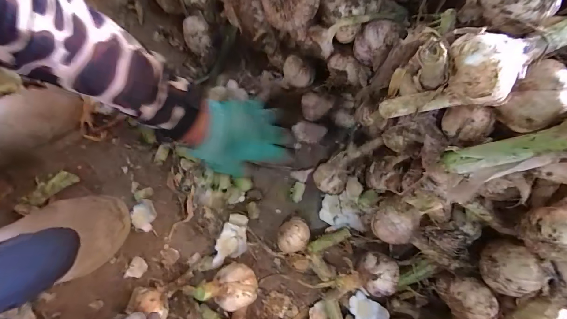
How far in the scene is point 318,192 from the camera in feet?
1.271

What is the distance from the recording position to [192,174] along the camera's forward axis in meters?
0.393

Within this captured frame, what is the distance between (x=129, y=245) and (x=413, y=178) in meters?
0.381

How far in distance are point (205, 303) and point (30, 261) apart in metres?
0.202

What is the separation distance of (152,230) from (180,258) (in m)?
0.056

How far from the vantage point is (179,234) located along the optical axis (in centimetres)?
38.8

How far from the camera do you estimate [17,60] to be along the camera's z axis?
19.8 cm

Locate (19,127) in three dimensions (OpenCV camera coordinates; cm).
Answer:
(-35.3, -4.3, 37.3)

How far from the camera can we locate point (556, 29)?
6.55 inches

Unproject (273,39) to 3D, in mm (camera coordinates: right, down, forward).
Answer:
(-13, -161, 375)

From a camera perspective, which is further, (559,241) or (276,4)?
(276,4)

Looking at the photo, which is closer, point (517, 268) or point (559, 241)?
point (559, 241)

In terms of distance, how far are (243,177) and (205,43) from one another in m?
0.211

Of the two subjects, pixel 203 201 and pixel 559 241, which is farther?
pixel 203 201

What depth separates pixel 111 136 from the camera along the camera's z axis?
0.422 metres

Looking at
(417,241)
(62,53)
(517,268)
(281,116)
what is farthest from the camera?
(281,116)

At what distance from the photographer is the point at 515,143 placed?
191mm

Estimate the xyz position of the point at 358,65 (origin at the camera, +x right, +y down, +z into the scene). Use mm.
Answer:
(85, -107, 316)

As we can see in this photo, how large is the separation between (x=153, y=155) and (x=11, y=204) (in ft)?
0.746

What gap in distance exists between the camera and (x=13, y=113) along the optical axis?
0.375m

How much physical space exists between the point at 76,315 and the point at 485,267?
0.492m

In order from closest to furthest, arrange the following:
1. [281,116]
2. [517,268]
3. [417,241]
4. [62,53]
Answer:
[62,53] → [517,268] → [417,241] → [281,116]

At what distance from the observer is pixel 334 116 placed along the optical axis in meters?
0.399
